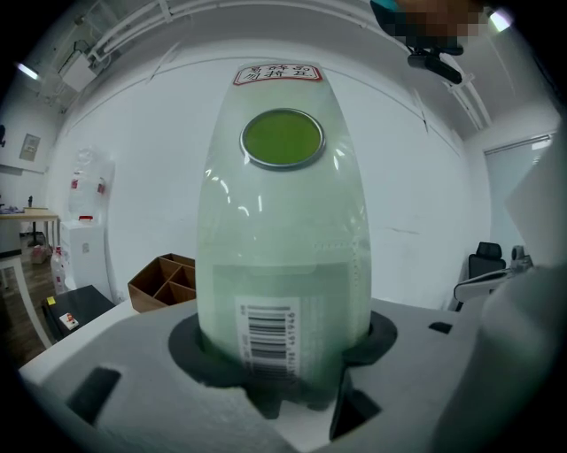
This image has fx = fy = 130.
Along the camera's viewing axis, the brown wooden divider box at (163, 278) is 11 inches out.
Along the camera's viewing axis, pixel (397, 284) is 27 inches out.
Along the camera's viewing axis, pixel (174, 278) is 10 inches out.
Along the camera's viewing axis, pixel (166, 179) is 21 inches out.
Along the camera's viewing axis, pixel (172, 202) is 21 inches out.
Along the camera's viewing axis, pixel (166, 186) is 21 inches out.
